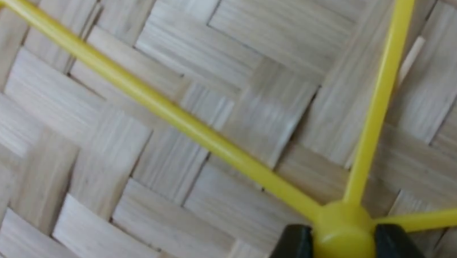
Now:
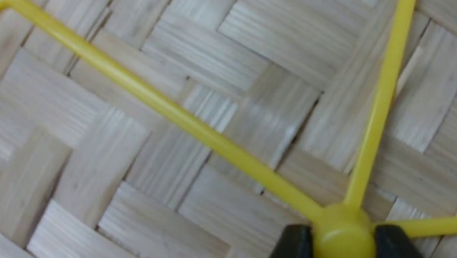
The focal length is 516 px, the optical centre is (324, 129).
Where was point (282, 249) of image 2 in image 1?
on the gripper
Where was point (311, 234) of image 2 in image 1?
on the gripper
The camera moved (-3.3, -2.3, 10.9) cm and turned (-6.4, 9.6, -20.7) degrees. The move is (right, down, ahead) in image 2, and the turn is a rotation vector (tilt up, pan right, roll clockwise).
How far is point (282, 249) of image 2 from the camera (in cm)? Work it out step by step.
In image 1: it moves with the camera, so can't triangulate
Depth by eye: about 10.1 cm
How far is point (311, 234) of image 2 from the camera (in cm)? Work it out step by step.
In image 1: it moves with the camera, so can't triangulate
Depth by eye: about 11.1 cm
